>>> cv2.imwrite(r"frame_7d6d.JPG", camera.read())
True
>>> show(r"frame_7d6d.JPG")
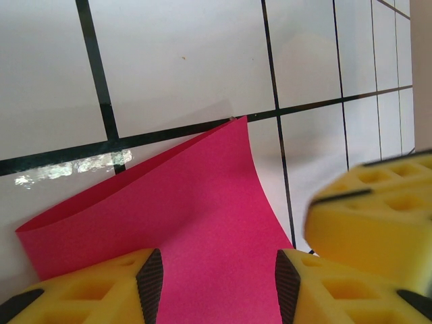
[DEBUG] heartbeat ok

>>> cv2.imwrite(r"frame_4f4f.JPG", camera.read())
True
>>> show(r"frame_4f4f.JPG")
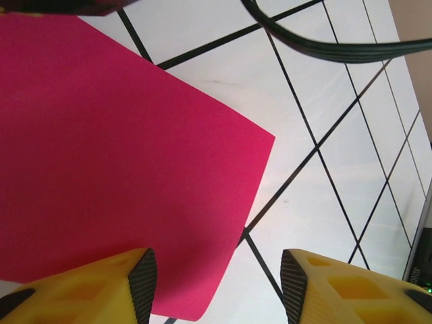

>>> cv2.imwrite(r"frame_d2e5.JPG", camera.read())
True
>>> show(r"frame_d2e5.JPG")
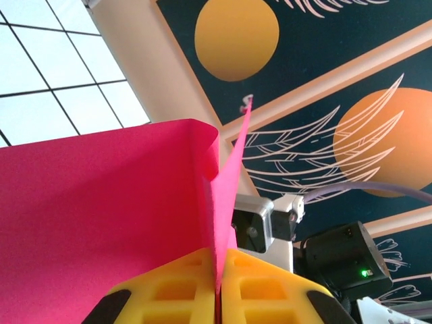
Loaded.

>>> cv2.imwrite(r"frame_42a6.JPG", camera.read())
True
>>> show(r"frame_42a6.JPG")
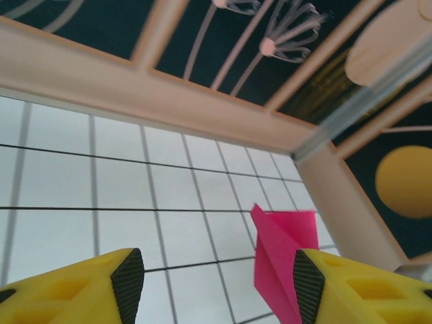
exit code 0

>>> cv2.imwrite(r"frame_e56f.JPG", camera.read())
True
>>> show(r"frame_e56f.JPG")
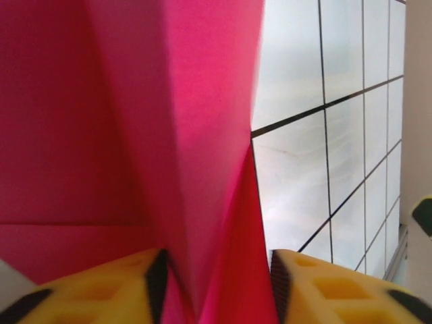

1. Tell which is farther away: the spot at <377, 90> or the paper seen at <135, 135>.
the spot at <377, 90>
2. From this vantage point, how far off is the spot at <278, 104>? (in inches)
6.5 inches
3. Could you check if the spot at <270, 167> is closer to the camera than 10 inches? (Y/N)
Y
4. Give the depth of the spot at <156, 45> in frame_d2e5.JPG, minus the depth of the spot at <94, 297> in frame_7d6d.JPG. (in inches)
21.2 inches
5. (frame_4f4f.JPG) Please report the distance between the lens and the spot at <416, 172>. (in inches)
14.2 inches
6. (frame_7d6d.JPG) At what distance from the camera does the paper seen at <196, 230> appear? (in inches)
4.3 inches
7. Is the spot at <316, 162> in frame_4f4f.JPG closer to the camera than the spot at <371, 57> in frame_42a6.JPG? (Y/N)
Y
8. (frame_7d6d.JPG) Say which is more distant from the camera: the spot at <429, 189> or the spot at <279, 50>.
the spot at <279, 50>
